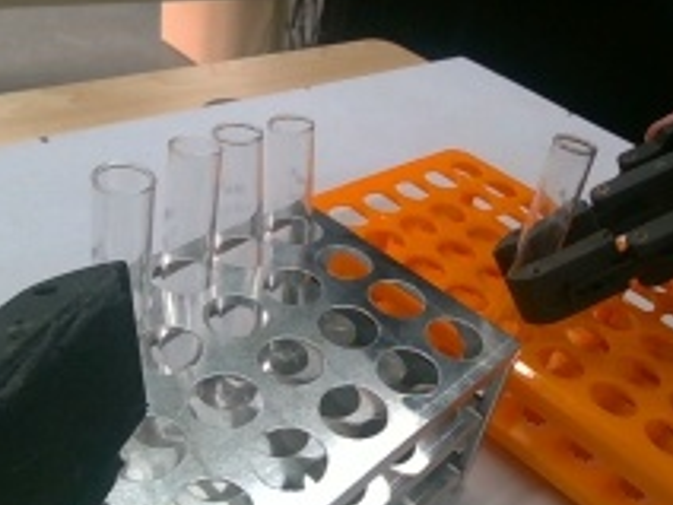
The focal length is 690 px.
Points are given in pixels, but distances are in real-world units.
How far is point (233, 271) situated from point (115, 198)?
0.055m

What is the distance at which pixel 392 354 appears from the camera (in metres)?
0.201

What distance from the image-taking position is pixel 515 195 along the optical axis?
0.348 m

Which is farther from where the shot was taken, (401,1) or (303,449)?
(401,1)

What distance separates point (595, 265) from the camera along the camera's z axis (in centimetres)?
22.7

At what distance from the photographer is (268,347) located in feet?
0.638

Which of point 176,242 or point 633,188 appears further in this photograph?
point 633,188

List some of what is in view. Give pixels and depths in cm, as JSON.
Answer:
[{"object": "silver metal rack", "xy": [290, 433], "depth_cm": 17.1}]

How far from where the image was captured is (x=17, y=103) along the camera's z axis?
48.2 cm

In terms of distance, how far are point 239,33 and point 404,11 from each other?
0.683 m

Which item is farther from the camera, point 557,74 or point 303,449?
point 557,74

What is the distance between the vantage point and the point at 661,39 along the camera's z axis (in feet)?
3.634

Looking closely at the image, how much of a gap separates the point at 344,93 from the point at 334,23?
103.8 cm

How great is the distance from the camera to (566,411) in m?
0.229

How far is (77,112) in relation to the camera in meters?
0.484

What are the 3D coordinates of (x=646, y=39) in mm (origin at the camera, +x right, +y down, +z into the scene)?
(527, -362, 1131)

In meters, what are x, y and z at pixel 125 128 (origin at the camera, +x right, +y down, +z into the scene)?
(-0.128, -0.075, 0.437)

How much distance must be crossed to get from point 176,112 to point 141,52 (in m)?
1.936
